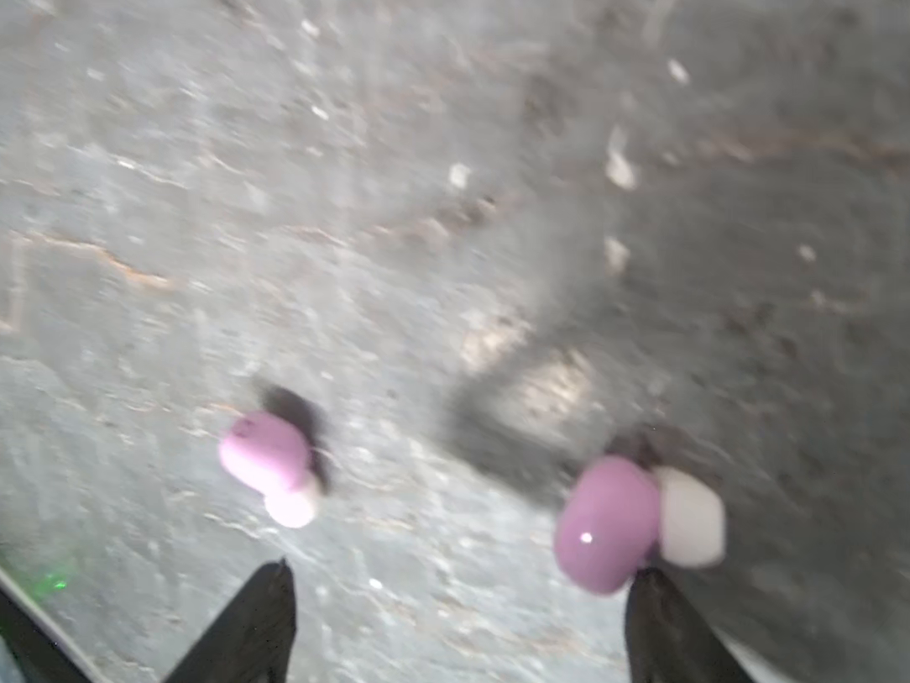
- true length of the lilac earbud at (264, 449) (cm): 2.7
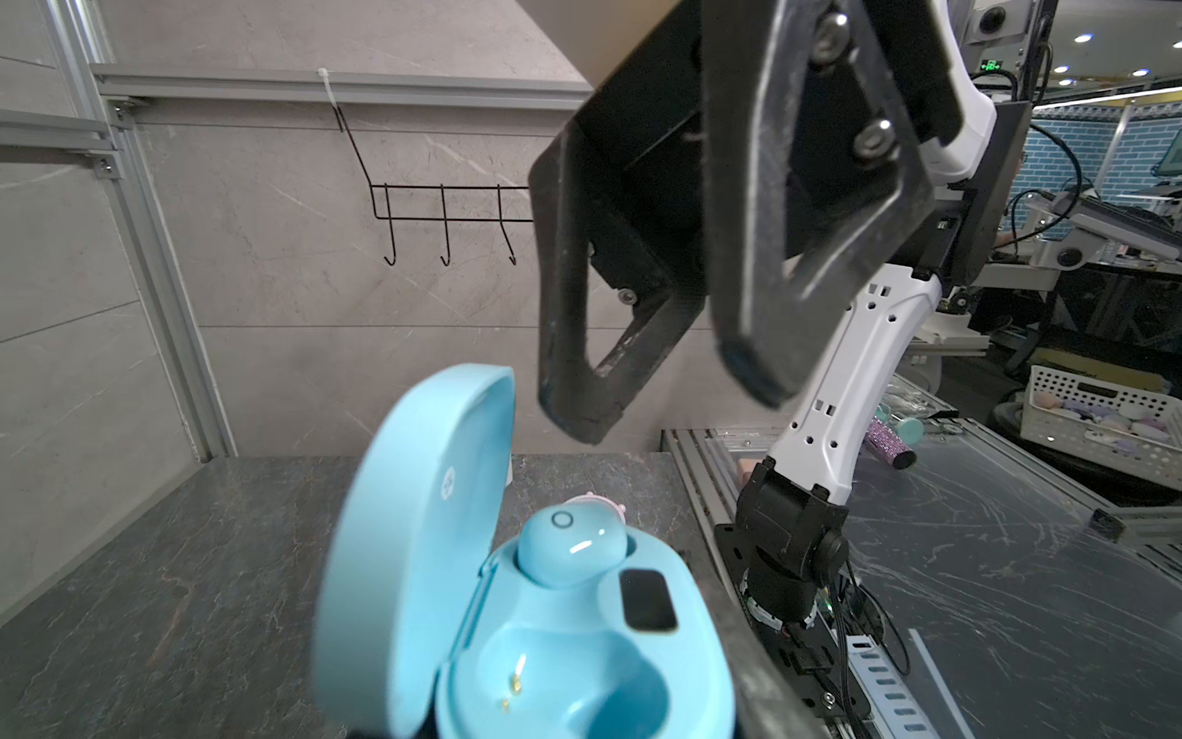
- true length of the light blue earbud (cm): 2.1
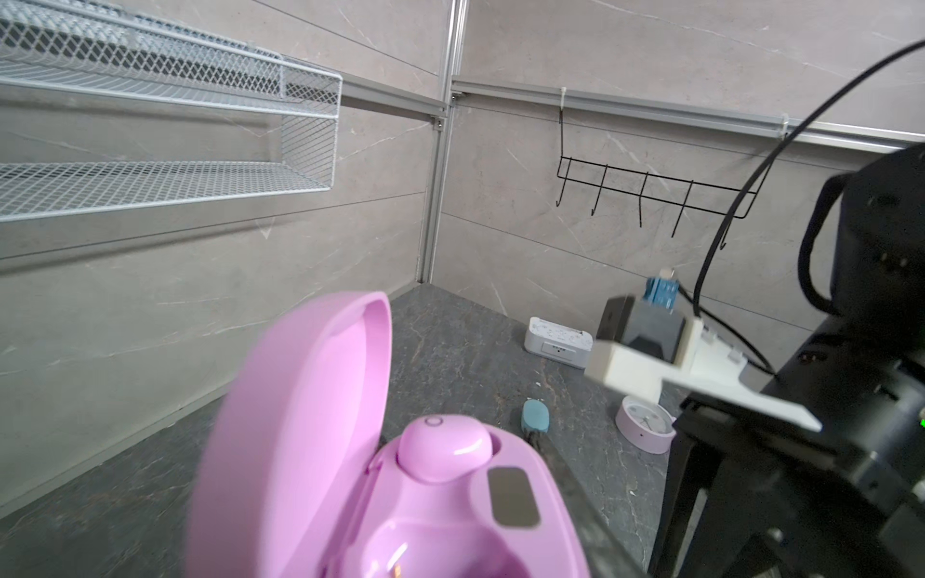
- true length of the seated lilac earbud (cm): 2.1
